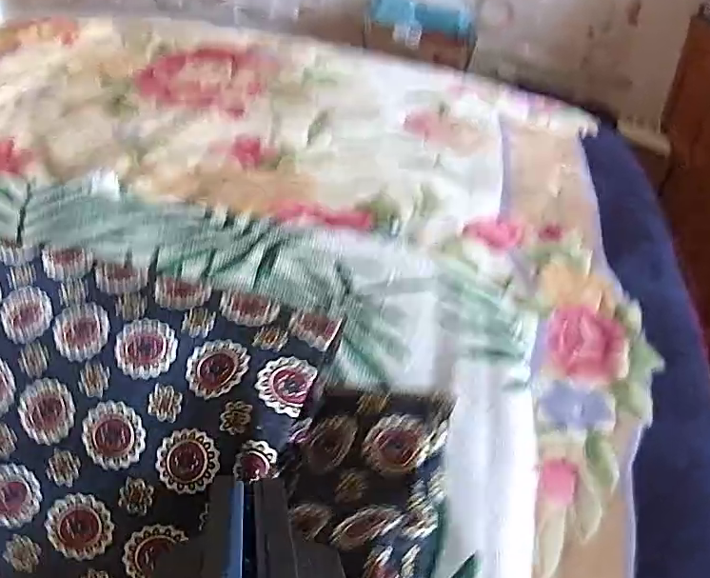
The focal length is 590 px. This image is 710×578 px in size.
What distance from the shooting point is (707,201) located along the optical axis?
1392 millimetres

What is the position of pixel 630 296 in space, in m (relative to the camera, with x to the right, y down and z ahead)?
(0.349, 0.002, 0.694)

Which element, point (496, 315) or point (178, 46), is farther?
point (178, 46)

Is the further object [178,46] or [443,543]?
[178,46]

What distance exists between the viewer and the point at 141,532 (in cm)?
13.3

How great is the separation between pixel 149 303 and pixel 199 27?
1214 millimetres

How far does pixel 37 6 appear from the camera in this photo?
1.744 m

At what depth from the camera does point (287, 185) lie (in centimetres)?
73.9

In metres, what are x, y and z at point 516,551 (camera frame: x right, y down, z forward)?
(0.044, 0.066, 0.141)

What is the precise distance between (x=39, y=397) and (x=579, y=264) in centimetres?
68.6

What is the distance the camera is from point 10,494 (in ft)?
0.433

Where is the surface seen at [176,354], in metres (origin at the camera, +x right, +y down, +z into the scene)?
(-0.051, 0.019, 0.164)

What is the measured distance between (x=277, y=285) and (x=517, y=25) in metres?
1.712

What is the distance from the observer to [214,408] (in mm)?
154

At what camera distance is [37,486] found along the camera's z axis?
0.135 metres

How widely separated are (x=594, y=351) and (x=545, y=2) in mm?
1357

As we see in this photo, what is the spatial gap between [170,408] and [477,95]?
1.073 m

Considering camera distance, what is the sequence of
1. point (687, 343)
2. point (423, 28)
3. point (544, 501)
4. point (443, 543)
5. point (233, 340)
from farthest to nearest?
point (423, 28) > point (687, 343) > point (544, 501) > point (233, 340) > point (443, 543)

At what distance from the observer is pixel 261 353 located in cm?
16.6

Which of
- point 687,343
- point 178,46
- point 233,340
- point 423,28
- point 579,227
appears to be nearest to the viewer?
point 233,340

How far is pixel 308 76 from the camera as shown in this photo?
104.1cm

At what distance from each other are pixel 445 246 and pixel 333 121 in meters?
0.342

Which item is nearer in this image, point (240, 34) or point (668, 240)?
point (668, 240)
